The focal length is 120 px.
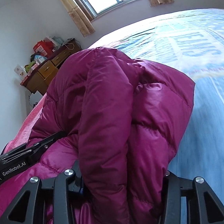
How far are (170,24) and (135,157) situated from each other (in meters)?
0.60

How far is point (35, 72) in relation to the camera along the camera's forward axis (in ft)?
4.22

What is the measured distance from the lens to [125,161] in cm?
6.8

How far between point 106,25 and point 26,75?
59.41 inches

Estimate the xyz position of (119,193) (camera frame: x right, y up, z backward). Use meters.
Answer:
(0.004, -0.048, -0.060)

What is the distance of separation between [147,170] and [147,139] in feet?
0.06

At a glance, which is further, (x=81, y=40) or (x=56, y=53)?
(x=81, y=40)

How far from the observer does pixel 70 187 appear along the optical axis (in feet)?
0.21

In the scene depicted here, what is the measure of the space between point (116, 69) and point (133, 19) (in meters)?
2.05

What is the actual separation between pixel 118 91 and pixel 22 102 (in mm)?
2044

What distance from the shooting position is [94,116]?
0.07 metres

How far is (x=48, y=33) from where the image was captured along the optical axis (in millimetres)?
1840

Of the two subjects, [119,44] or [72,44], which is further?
[72,44]

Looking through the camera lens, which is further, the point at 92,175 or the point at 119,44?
the point at 119,44

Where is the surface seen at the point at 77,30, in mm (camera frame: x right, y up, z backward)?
(-640, 1501, -1779)

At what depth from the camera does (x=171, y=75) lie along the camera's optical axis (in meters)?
0.10

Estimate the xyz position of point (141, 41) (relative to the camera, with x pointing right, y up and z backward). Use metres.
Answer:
(0.099, 0.246, -0.362)

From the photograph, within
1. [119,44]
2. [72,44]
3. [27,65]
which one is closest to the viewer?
[119,44]

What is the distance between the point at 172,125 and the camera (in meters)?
0.07

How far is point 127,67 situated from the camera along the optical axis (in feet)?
0.29

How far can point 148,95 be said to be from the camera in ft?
0.28

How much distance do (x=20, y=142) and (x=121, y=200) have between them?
45.4 cm

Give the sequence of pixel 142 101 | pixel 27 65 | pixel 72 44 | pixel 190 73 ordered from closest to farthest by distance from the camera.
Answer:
1. pixel 142 101
2. pixel 190 73
3. pixel 27 65
4. pixel 72 44
